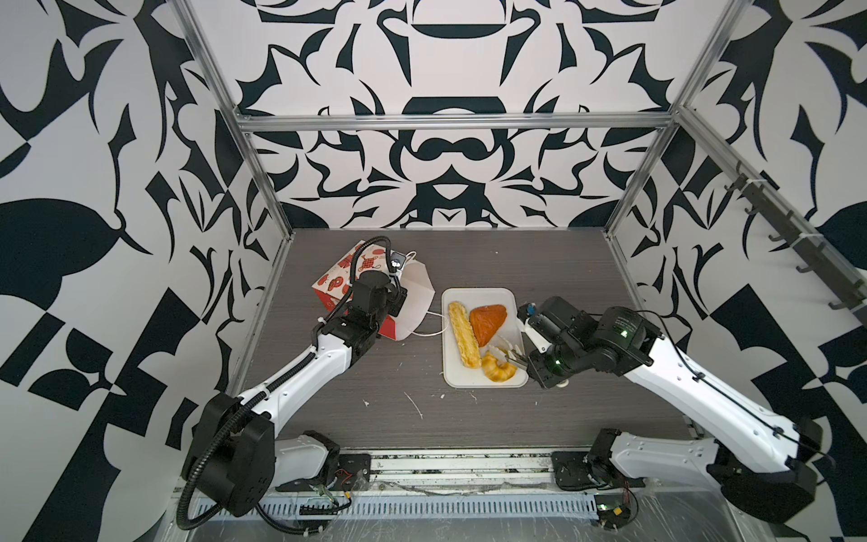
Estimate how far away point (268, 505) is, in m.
0.714
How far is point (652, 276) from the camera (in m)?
1.044
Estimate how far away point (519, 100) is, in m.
0.927
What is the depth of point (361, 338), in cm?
60.8
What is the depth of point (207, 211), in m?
0.857
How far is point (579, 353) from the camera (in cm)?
49.2
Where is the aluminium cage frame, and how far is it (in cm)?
(248, 123), 94.7 cm
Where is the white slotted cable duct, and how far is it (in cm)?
(270, 508), 71.1 cm
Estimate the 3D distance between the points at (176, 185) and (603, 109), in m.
1.085
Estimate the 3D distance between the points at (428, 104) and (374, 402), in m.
0.798
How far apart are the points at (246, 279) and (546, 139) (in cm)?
99.3
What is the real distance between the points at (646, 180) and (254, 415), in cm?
119.7
